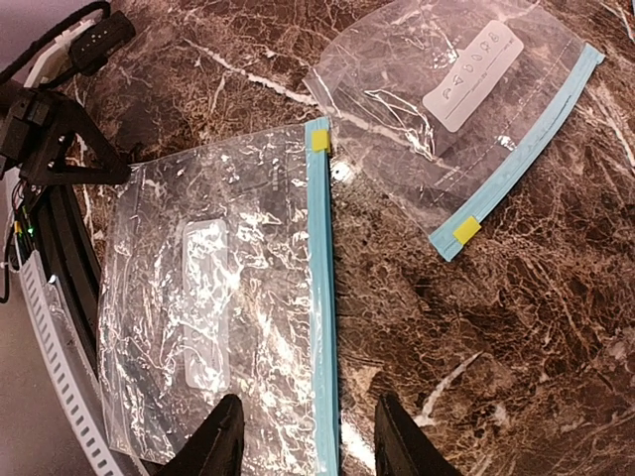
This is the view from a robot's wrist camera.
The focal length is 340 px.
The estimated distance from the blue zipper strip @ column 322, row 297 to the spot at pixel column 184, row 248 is 104 millimeters.
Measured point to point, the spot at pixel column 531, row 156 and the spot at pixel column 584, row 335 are 105 millimeters apart.
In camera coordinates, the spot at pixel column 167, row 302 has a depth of 218 millimeters.
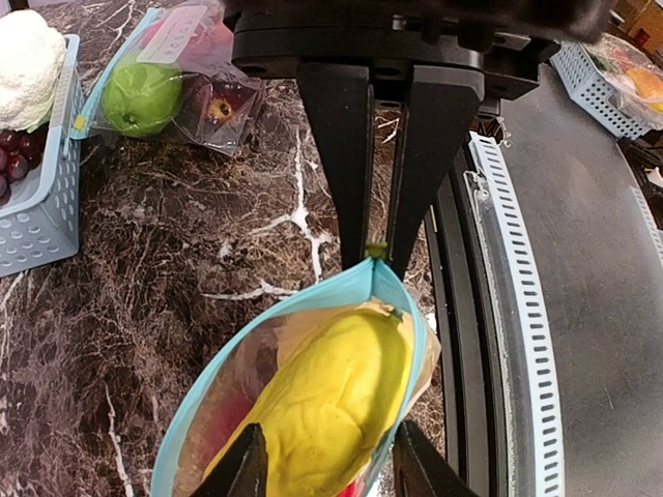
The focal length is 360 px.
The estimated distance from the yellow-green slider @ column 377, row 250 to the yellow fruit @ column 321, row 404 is 52 millimeters.
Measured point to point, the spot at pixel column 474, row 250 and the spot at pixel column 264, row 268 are 191 millimeters apart.
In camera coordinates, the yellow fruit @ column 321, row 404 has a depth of 92 millimeters.
